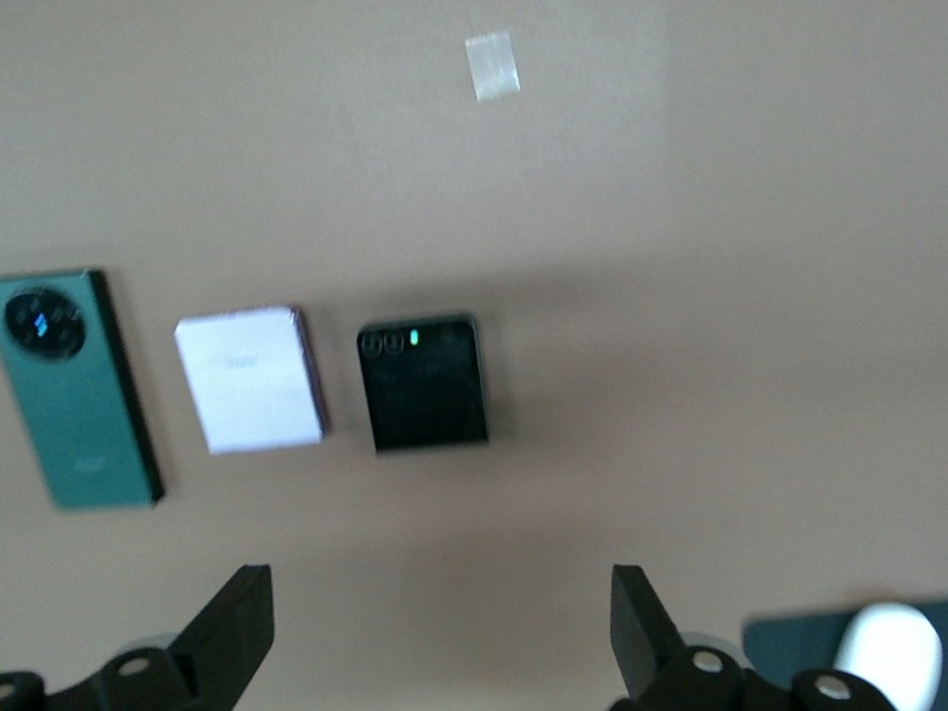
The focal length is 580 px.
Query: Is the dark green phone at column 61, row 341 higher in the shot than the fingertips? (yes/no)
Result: Yes.
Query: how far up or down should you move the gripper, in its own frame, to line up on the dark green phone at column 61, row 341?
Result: Up: 2.3 in.
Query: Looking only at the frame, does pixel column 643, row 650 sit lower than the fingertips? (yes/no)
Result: Yes.
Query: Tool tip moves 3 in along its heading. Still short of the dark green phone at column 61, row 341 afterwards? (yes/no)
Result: Yes.
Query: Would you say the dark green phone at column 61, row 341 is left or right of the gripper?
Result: left
